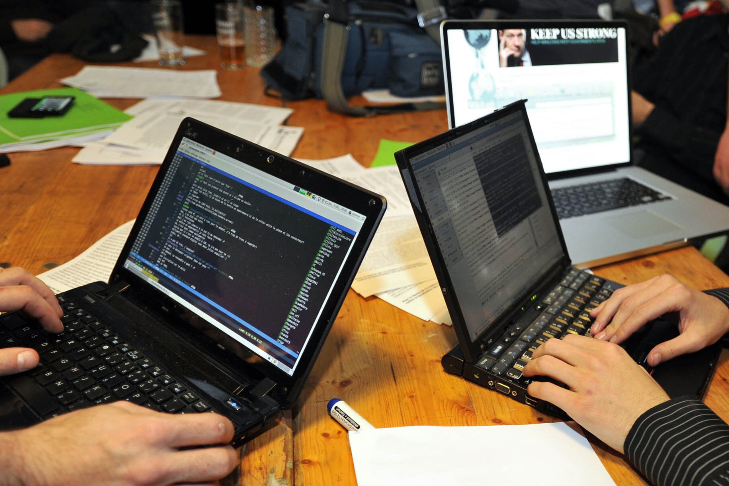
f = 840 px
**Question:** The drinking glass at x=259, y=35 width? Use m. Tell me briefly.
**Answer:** Around 0.06 m, I'd say.

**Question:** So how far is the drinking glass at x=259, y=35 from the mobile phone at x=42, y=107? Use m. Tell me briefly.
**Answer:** Straight line: 0.52 m.

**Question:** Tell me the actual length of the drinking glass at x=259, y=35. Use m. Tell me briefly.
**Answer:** 0.13 m end to end.

